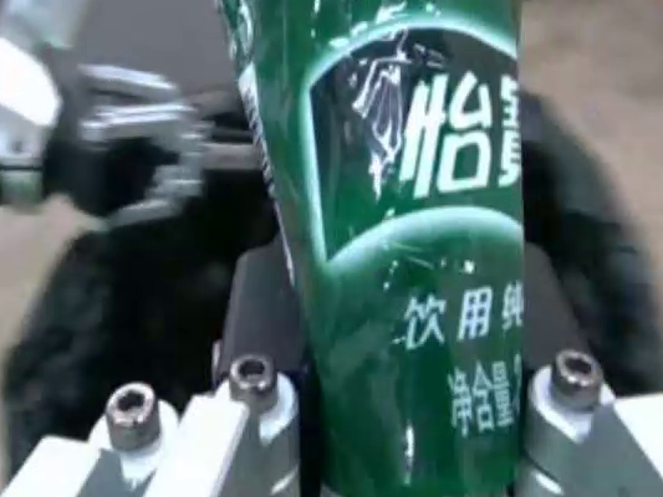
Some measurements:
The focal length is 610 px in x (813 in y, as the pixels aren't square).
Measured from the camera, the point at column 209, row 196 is 315mm away.
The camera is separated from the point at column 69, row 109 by 274mm.
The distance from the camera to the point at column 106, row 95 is 287mm.
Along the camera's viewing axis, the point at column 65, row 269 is 298mm out.
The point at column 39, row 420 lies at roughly 270mm from the camera.
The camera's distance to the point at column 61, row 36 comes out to 276mm.
